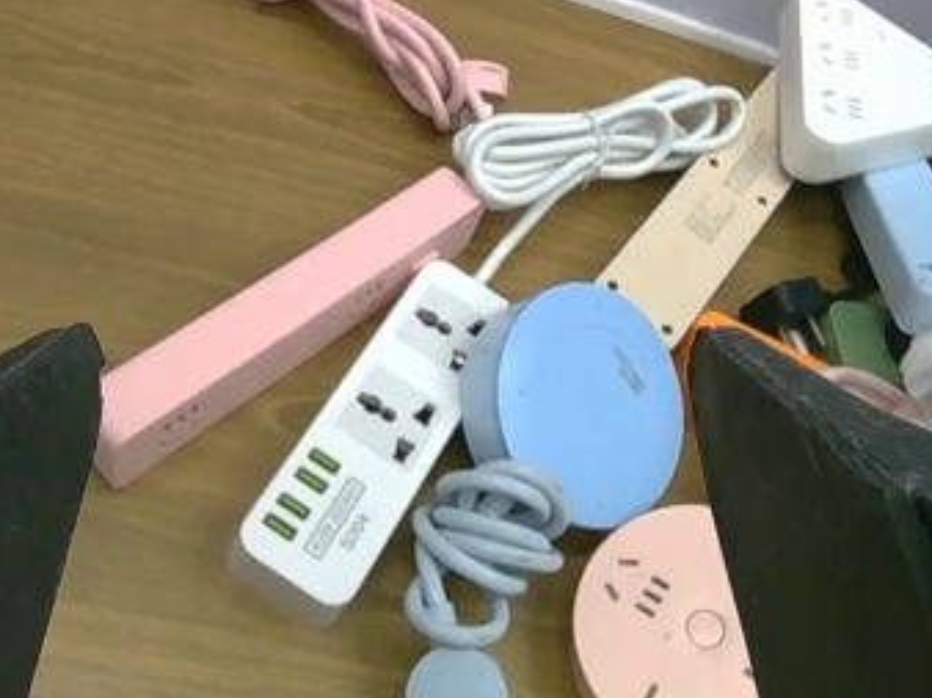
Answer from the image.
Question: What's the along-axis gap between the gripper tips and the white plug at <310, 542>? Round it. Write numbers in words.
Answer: eight centimetres

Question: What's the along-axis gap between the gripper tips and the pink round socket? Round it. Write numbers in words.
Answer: four centimetres

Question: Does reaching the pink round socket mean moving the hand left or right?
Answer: right

